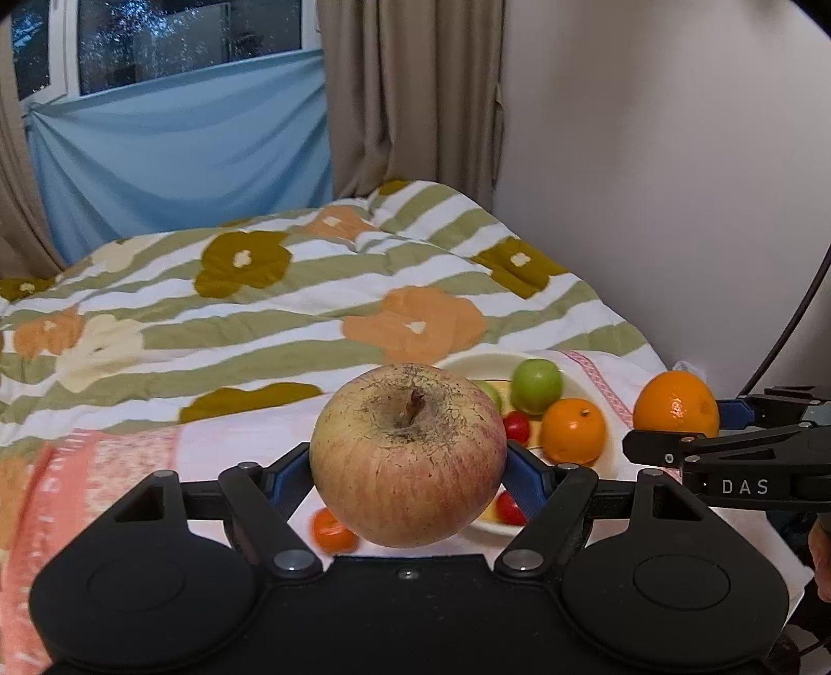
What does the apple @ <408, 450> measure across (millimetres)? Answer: 63 mm
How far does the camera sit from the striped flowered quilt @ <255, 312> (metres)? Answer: 0.750 m
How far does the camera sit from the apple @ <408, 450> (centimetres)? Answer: 11.1 cm
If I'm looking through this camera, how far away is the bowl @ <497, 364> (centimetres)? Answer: 38.7 cm
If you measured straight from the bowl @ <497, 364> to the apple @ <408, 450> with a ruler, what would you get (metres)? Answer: 0.291 m
